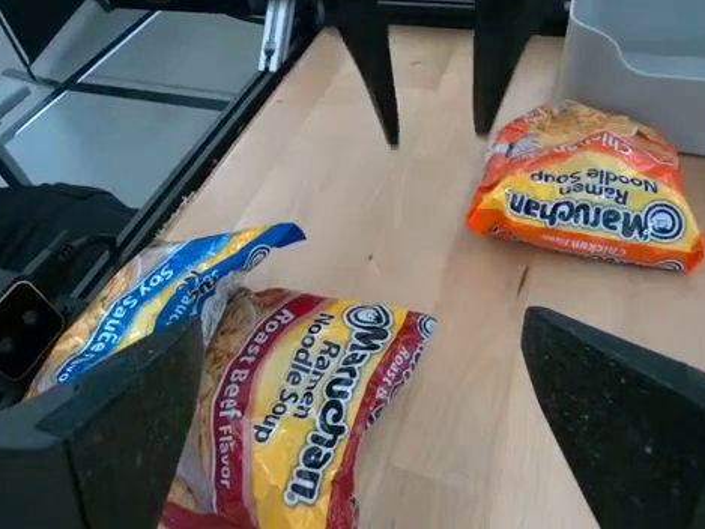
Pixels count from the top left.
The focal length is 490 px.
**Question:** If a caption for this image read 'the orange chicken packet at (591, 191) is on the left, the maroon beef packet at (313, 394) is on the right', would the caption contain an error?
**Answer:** yes

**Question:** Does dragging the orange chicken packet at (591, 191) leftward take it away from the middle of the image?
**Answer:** no

